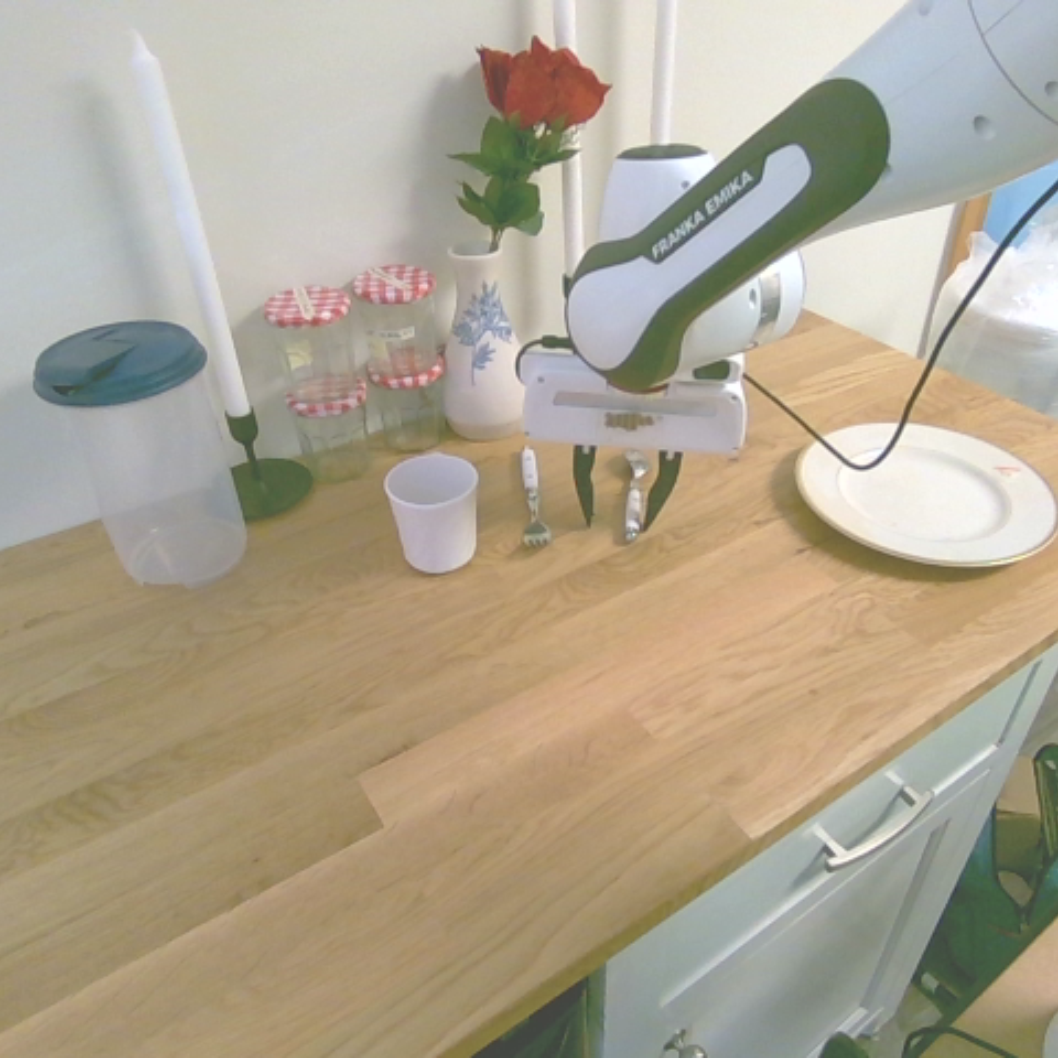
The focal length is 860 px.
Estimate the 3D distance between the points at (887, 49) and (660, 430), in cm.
38.5
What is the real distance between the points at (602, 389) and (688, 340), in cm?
19.2
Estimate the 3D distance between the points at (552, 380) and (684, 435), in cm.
12.7
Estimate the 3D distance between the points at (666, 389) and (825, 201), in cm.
30.9
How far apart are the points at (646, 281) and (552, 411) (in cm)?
24.5
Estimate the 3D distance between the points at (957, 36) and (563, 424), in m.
0.437
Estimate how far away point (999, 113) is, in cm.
39.5
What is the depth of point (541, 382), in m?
0.744
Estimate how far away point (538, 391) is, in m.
0.750
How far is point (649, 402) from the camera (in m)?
0.752
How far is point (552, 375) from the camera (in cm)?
74.0
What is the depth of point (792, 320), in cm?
61.9
